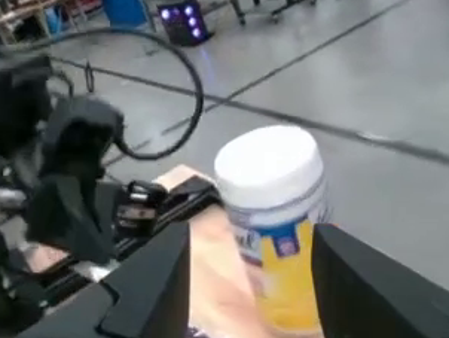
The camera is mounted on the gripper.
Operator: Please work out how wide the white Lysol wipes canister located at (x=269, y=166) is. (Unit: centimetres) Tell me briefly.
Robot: Around 9.5 centimetres, I'd say.
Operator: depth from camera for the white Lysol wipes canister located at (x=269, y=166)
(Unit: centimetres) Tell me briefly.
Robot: Estimated at 45.5 centimetres.
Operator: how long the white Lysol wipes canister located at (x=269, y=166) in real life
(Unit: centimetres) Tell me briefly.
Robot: Somewhere around 21.9 centimetres.
